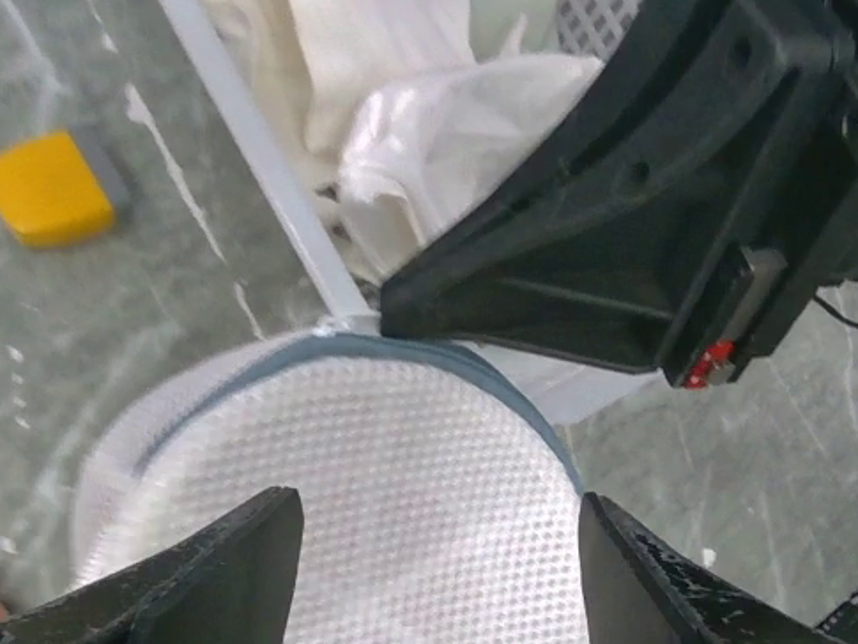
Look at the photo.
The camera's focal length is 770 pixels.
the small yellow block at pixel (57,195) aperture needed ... 0.051 meters
